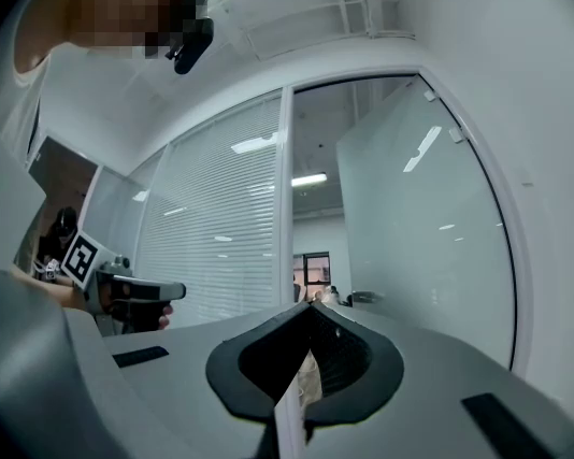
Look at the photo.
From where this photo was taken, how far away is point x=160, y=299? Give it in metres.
around 0.189 metres
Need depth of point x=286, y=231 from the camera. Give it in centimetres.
around 65.2 centimetres
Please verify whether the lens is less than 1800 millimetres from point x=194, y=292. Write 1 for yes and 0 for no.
1
